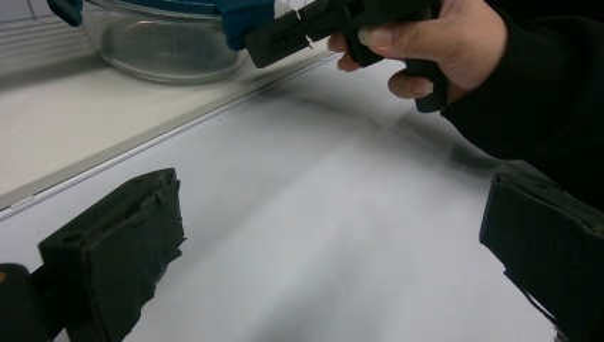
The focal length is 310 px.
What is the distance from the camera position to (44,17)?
0.252 metres

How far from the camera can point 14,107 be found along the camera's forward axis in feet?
0.605

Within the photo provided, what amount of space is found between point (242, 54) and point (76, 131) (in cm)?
13.5

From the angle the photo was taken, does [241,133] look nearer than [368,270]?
No

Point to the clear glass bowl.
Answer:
(164, 43)

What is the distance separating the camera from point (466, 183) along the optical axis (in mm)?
262

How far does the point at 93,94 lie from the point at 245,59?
0.423ft

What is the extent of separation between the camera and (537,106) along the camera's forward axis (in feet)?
0.714

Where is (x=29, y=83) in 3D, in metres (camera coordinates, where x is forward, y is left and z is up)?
(0.200, 0.178, 0.057)

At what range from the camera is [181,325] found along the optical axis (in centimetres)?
14.1

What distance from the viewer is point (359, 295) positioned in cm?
17.1

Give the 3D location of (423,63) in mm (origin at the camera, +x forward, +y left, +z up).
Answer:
(222, -88, 78)

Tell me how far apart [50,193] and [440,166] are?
0.278 metres

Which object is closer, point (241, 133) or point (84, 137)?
point (84, 137)

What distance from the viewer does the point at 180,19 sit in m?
0.187

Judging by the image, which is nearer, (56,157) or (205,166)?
(56,157)

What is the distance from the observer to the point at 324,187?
220mm

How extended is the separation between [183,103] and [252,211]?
0.322 ft
